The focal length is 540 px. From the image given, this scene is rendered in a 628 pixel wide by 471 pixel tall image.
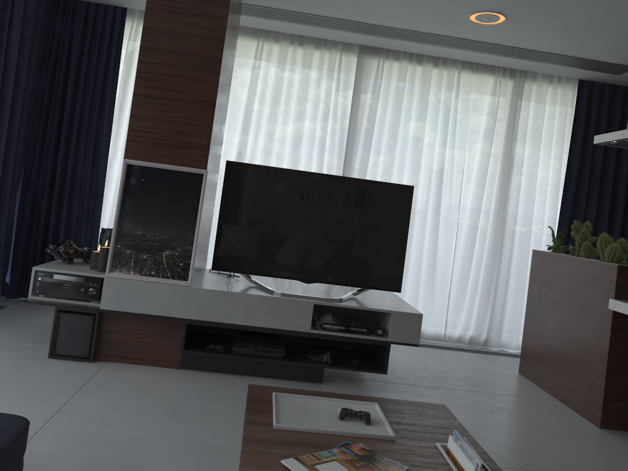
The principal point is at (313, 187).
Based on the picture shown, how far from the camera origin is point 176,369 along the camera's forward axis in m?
3.23

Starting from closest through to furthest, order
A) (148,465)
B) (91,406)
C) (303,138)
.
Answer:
(148,465), (91,406), (303,138)

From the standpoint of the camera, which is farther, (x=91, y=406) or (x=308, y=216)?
(x=308, y=216)

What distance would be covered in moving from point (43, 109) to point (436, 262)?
3.65m

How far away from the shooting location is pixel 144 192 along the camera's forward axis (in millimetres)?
3238

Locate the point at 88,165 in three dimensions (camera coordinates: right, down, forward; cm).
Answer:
(-191, -18, 459)

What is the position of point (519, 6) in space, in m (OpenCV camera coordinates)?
(1.35, -1.19, 3.57)

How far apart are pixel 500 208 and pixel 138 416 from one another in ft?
11.8

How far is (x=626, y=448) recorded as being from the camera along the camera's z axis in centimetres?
292

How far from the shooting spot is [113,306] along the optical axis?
317 cm

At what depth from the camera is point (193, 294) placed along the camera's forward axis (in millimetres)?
3207

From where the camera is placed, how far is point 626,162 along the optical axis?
4.99 m

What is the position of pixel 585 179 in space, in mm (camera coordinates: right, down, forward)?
(2490, -66, 4970)

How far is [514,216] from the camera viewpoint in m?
4.97

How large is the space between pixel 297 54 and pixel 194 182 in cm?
208

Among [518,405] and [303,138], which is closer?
[518,405]

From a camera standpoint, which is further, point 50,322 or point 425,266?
point 425,266

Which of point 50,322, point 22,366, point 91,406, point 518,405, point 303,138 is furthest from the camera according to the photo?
point 303,138

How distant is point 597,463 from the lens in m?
2.66

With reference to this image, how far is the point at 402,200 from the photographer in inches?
139

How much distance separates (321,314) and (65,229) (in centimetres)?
243

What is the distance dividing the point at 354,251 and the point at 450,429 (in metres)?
1.64

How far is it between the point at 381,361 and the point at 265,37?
9.73 ft
